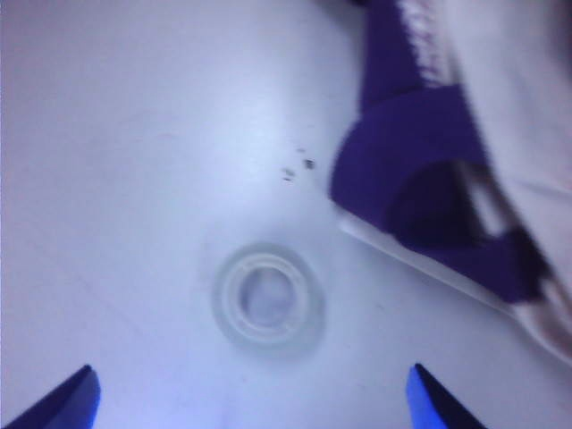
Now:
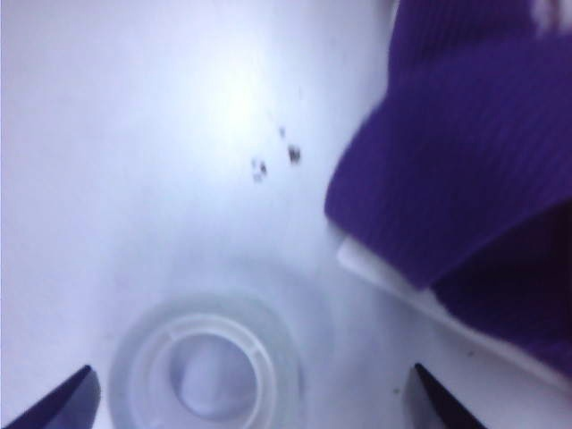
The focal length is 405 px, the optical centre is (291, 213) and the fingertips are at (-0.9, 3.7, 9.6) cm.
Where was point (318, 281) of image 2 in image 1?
[326, 239]
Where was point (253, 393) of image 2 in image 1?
[293, 301]
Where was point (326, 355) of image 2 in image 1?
[333, 281]
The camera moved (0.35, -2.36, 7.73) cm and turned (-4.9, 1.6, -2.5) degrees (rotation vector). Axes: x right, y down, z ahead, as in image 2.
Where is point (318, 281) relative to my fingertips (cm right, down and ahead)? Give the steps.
In image 1: (326, 239)
Lens distortion: small
Corrected for the turn = (326, 239) rotated by (4.9, -1.6, 2.5) degrees = (314, 206)
Shift in y = 206 - 281 = -75 px
Pixels from centre = 206 - 213 = -7 px
Depth = (focal length × move down - pixels from centre × move ahead) / shift = (405 × (-2.36) - (-7) × 7.73) / (-75) = (-955.8 - (-54.11)) / (-75) = -901.69 / (-75) = 12.0 cm
Right of the camera = (x - centre x) × depth / focal length = (318 - 291) × 12.0 / 405 = 0.8 cm
Down from the camera = (y - centre y) × depth / focal length = (281 - 213) × 12.0 / 405 = 2.0 cm
From the fingertips = (right, down, depth) - fingertips = (0.8, 2.0, 12.0) - (-0.9, 3.7, 9.6) = (1.7, -1.7, 2.4) cm
Between the fingers? no
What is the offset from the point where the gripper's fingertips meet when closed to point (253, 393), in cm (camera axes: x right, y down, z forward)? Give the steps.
In image 1: (293, 301)
Lens distortion: small
Corrected for the turn = (293, 301) rotated by (4.9, -1.6, 2.5) degrees = (279, 265)
Shift in y = 265 - 393 = -128 px
Pixels from centre = 265 - 213 = 52 px
Depth = (focal length × move down - pixels from centre × move ahead) / shift = (405 × (-2.36) - 52 × 7.73) / (-128) = (-955.8 - 401.96) / (-128) = -1357.76 / (-128) = 10.6 cm
Right of the camera = (x - centre x) × depth / focal length = (253 - 291) × 10.6 / 405 = -1.0 cm
Down from the camera = (y - centre y) × depth / focal length = (393 - 213) × 10.6 / 405 = 4.7 cm
From the fingertips = (right, down, depth) - fingertips = (-1.0, 4.7, 10.6) - (-0.9, 3.7, 9.6) = (-0.1, 1.0, 1.0) cm
Between the fingers? maybe
